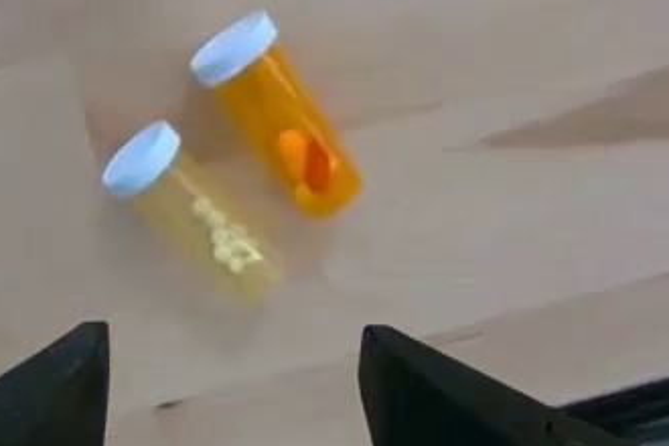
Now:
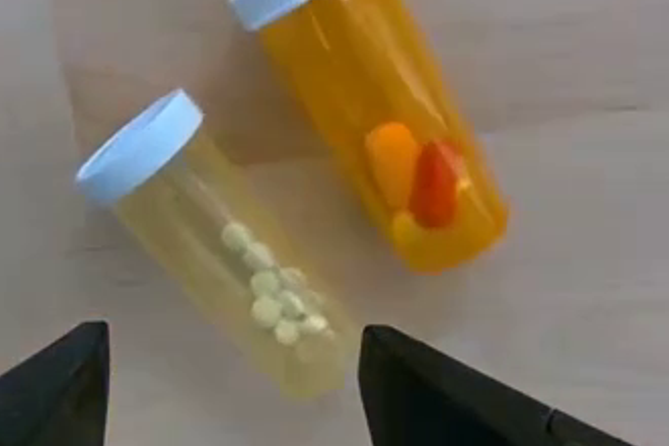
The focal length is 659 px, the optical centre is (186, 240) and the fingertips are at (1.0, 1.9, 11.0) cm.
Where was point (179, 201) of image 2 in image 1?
[166, 190]
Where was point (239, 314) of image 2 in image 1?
[205, 257]
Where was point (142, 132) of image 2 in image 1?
[147, 150]
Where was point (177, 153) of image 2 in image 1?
[169, 163]
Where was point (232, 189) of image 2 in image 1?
[196, 177]
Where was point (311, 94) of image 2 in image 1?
[244, 119]
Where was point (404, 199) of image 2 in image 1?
[300, 175]
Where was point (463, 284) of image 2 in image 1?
[337, 222]
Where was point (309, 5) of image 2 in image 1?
[240, 74]
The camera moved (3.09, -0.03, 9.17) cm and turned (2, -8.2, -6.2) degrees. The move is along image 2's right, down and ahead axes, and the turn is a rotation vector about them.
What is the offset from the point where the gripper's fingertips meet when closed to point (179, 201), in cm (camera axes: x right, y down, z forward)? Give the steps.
Same point in image 1: (166, 190)
Lens distortion: small
Without the rotation = (166, 190) rotated by (-2, 8.2, 6.2) degrees = (265, 216)
Disparity in x = 265 − 179 = 86 px
Pixels from centre = 265 − 186 = 79 px
Depth = (focal length × move right − pixels from centre × move ahead) ÷ disparity = (659 × 3.09 − 79 × 9.17) ÷ 86 = (2036.31 − 724.43) ÷ 86 = 1311.88 ÷ 86 = 15.3 cm
Right of the camera = (x − centre x) × depth ÷ focal length = (179 − 186) × 15.3 ÷ 659 = -0.2 cm
Down from the camera = (y − centre y) × depth ÷ focal length = (201 − 240) × 15.3 ÷ 659 = -0.9 cm
Offset = (right, down, depth) − fingertips = (-0.2, -0.9, 15.3) − (1.0, 1.9, 11.0) = (-1.2, -2.8, 4.3) cm
Between the fingers? no
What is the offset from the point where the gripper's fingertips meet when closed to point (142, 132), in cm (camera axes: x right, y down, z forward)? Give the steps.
Same point in image 1: (147, 150)
Lens distortion: small
Without the rotation = (147, 150) rotated by (-2, 8.2, 6.2) degrees = (250, 175)
Disparity in x = 250 − 142 = 108 px
Pixels from centre = 250 − 186 = 64 px
Depth = (focal length × move right − pixels from centre × move ahead) ÷ disparity = (659 × 3.09 − 64 × 9.17) ÷ 108 = (2036.31 − 586.88) ÷ 108 = 1449.43 ÷ 108 = 13.4 cm
Right of the camera = (x − centre x) × depth ÷ focal length = (142 − 186) × 13.4 ÷ 659 = -0.9 cm
Down from the camera = (y − centre y) × depth ÷ focal length = (132 − 240) × 13.4 ÷ 659 = -2.2 cm
Offset = (right, down, depth) − fingertips = (-0.9, -2.2, 13.4) − (1.0, 1.9, 11.0) = (-1.9, -4.1, 2.4) cm
Between the fingers? no
